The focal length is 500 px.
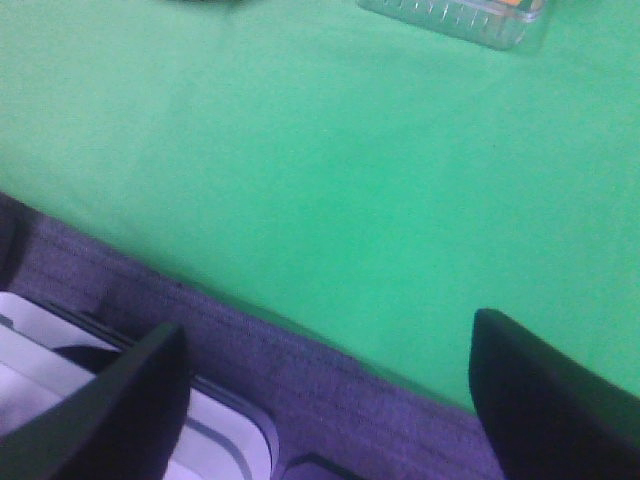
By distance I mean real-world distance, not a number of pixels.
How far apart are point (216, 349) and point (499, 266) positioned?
2.594 ft

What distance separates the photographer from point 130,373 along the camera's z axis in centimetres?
9.1

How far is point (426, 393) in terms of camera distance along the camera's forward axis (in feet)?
1.045

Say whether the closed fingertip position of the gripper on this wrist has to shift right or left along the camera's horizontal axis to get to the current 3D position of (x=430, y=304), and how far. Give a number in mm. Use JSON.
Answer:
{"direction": "right", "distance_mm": 71}

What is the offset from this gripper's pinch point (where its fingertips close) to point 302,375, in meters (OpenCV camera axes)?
(-0.036, 0.271, 0.863)

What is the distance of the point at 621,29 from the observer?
36.9cm

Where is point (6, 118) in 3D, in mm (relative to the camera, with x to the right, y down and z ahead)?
(-229, -75, 369)

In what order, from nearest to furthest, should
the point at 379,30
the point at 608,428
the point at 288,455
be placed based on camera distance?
the point at 608,428
the point at 379,30
the point at 288,455

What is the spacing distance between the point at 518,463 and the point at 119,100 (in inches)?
14.00

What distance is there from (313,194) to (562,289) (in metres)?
0.174

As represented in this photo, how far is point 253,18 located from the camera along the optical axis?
1.249 feet

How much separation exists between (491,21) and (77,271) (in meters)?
0.994

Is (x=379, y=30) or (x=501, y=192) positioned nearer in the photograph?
(x=501, y=192)

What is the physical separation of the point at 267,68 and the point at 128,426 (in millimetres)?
320

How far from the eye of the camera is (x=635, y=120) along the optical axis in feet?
1.154

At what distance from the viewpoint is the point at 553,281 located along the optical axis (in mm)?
326

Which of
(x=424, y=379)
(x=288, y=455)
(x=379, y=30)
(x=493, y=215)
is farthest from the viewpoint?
(x=288, y=455)

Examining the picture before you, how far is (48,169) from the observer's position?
359 mm

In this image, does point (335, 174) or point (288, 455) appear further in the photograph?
point (288, 455)

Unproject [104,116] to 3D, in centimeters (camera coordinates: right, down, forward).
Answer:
(-15.7, -7.7, 36.6)

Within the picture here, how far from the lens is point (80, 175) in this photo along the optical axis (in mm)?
357

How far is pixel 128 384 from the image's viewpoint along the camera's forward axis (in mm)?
88

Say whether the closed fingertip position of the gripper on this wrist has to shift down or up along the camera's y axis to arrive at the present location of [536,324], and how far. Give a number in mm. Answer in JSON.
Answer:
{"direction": "down", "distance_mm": 34}

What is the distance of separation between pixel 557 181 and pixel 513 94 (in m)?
0.070

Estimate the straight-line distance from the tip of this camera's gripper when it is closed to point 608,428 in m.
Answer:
0.064

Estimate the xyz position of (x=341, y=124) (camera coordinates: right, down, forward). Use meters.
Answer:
(0.015, -0.070, 0.358)

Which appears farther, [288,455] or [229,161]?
[288,455]
